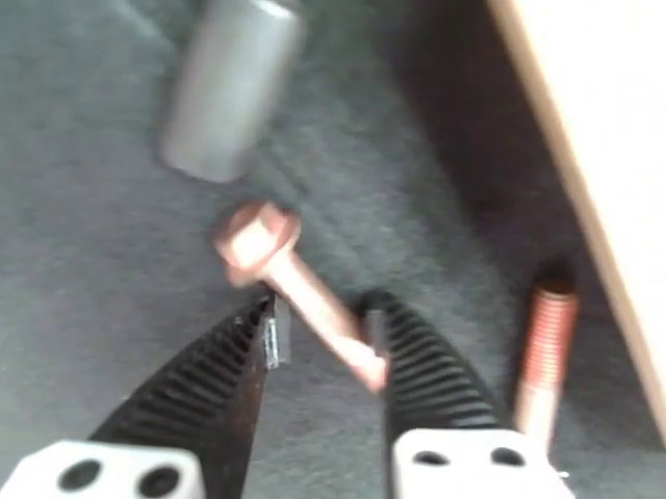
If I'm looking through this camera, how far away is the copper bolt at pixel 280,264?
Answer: 11.1 centimetres.
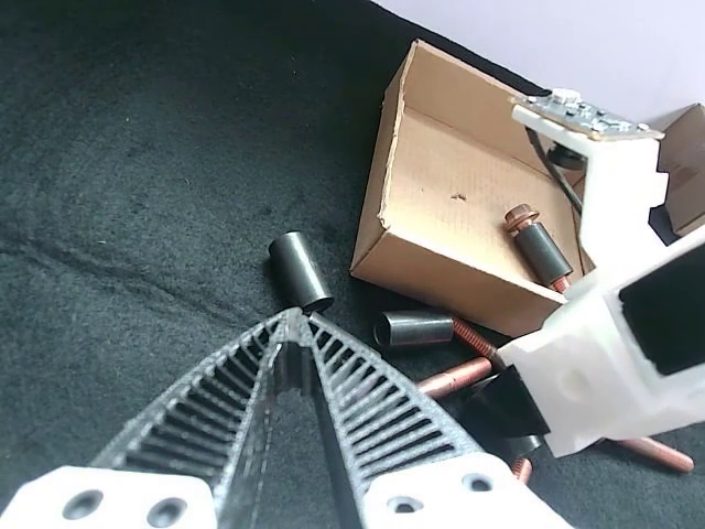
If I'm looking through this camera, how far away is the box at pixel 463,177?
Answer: 30.2 centimetres.
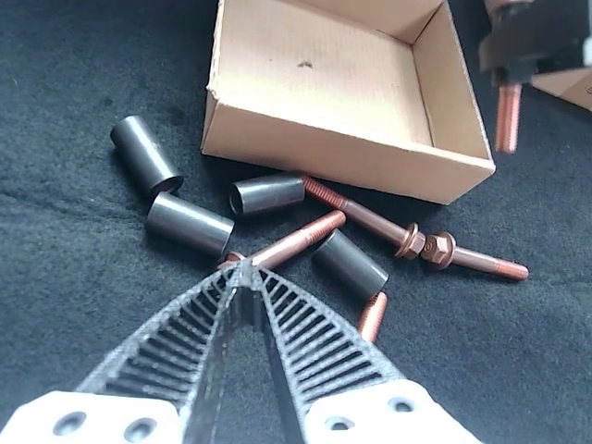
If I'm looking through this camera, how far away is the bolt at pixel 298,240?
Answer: 18.7 centimetres.
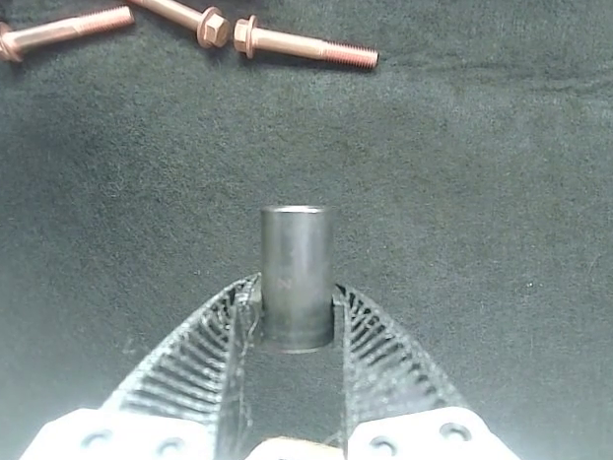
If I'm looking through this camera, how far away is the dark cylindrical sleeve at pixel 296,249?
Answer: 11.2 centimetres.
